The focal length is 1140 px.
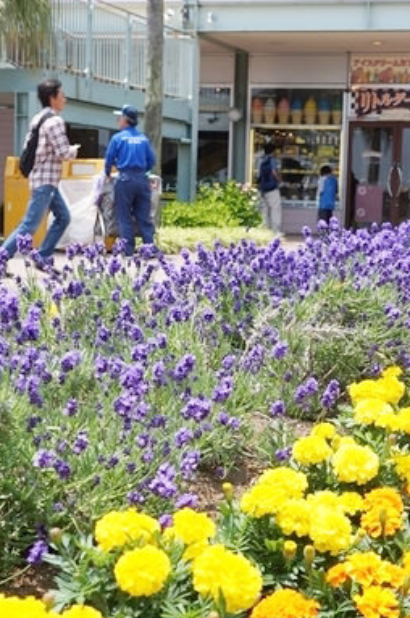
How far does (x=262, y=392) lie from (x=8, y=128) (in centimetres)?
2186

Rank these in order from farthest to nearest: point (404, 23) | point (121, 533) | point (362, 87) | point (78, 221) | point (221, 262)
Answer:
1. point (362, 87)
2. point (404, 23)
3. point (78, 221)
4. point (221, 262)
5. point (121, 533)

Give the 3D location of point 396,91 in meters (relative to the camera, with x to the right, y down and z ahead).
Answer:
(3.93, -4.47, 23.32)

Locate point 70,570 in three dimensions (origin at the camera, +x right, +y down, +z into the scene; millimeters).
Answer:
(-309, 600, 2602)

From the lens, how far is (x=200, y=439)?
148 inches

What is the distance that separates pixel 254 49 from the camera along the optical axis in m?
23.7

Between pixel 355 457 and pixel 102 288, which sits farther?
pixel 102 288

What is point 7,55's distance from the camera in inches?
670

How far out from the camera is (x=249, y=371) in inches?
181

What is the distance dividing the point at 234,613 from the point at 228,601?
0.36 feet

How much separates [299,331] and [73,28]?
1374cm

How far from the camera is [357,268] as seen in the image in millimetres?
6301

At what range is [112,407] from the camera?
3.57m

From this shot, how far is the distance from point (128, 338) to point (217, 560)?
222cm

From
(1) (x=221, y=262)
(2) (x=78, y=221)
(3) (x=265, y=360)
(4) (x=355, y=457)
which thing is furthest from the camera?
(2) (x=78, y=221)

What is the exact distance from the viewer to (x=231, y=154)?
24.2 metres

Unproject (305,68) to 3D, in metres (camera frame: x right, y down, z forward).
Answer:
(2.11, -5.03, 23.86)

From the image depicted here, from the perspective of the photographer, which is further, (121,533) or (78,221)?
(78,221)

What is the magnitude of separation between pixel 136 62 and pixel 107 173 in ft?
26.0

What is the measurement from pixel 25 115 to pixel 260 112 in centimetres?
791

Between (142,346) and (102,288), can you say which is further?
(102,288)

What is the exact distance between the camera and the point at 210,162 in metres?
24.5

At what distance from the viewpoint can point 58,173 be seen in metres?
10.5
